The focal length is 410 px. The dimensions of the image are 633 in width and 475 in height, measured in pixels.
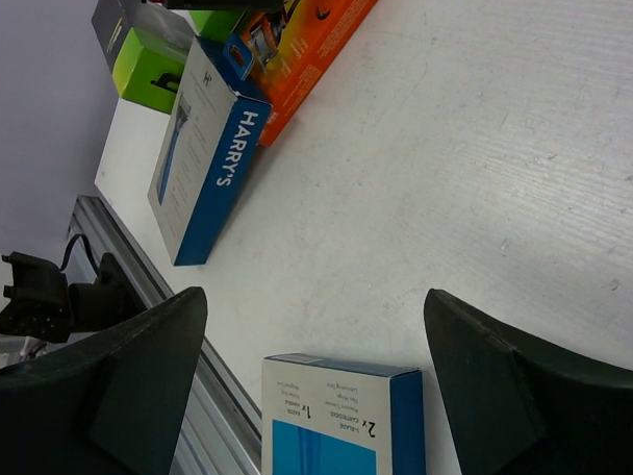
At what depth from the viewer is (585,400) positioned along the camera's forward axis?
5.8 centimetres

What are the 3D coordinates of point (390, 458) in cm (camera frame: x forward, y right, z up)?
(21.5, 3.9, -11.7)

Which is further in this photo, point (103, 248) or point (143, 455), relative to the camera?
point (103, 248)

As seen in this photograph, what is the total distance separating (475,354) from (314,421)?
0.183 metres

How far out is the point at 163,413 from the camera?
110 mm

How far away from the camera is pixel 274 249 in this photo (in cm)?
35.6

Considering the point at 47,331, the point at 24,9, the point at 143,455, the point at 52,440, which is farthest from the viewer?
the point at 24,9

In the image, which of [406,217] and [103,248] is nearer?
[406,217]

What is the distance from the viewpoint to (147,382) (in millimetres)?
100

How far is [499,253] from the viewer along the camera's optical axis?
22.6cm

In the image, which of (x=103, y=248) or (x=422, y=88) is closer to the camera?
(x=422, y=88)

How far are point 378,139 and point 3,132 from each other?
624 mm

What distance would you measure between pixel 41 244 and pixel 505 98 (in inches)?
31.02

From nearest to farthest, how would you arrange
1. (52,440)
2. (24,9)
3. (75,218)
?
1. (52,440)
2. (24,9)
3. (75,218)

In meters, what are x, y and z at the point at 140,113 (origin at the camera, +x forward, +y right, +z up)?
(0.588, -0.255, 0.180)

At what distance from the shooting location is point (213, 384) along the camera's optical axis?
39.5cm

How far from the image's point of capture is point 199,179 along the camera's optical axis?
0.356 meters

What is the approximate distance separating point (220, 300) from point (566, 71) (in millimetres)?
331

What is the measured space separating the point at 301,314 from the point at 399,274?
94mm

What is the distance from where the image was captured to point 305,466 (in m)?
0.258

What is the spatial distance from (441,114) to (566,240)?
0.355ft

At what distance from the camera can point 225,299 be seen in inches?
15.65

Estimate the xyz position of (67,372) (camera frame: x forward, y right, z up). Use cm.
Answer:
(7.2, -4.4, -2.4)
